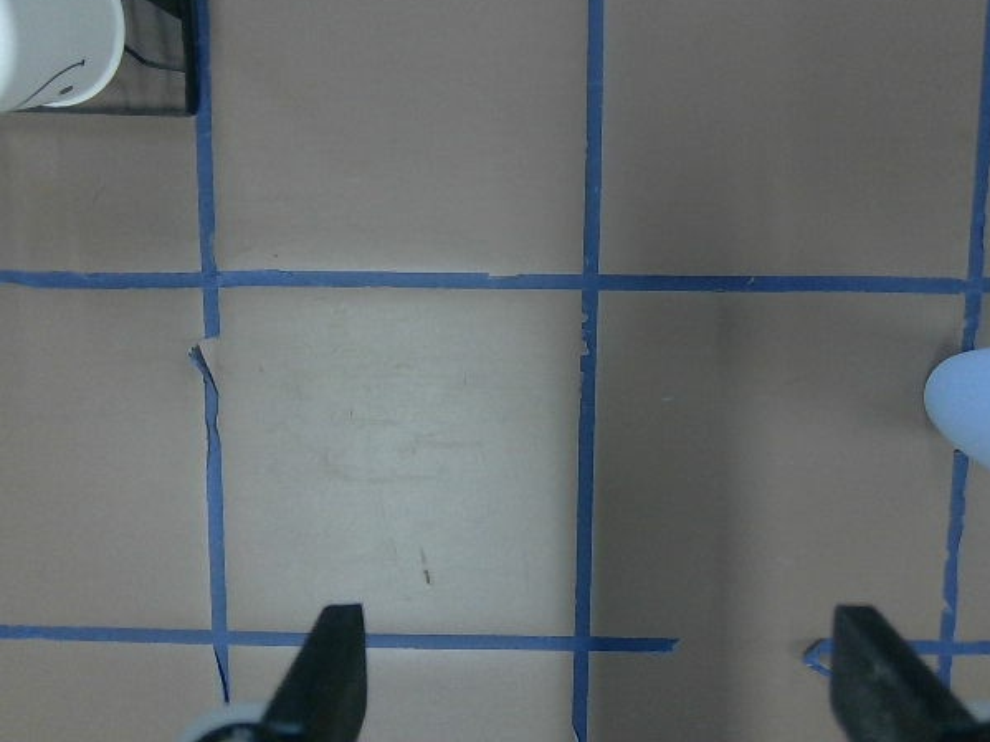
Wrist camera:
In gripper coordinates, how is the cup at pixel (989, 395) offset from the fingertips, in centimeters?
right by 22.3, up by 0.6, forward by 24.2

